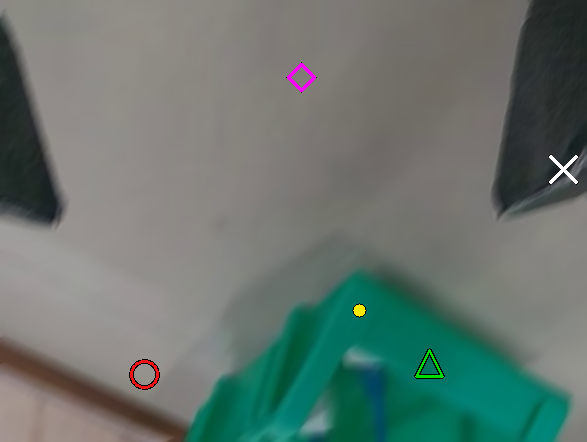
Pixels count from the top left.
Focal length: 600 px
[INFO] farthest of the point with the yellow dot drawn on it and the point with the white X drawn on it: the point with the yellow dot drawn on it
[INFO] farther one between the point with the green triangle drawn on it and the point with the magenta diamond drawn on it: the point with the green triangle drawn on it
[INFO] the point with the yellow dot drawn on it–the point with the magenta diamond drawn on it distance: 90 millimeters
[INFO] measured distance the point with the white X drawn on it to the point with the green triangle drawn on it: 172 millimeters
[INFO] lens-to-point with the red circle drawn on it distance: 362 millimeters
